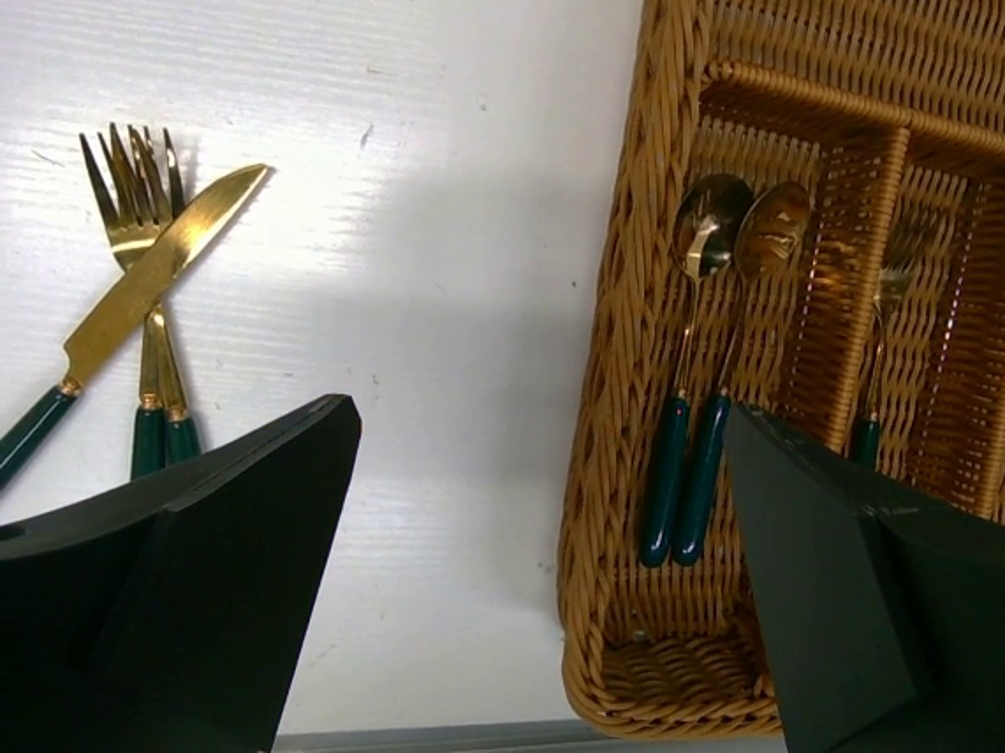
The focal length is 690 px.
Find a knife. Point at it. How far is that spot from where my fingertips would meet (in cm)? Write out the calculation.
Where the fingertips would meet: at (535, 414), depth ≈ 14.9 cm
Knife: at (124, 308), depth ≈ 26.6 cm
Forward = object depth - fingertip depth = 26.6 - 14.9 = 11.7 cm
Right of the fingertips ≈ -16.4 cm
Down from the fingertips ≈ -2.8 cm
Straight-line distance = sqrt(forward^2 + right^2 + down^2) = sqrt(11.7^2 + (-16.4)^2 + (-2.8)^2) = 20.3 cm
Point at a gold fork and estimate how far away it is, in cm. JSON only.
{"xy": [166, 437], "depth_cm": 27.5}
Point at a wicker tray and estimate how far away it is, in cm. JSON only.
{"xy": [905, 58], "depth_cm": 32.6}
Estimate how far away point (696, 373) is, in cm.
32.7
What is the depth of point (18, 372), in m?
0.264
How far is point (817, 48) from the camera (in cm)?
31.6
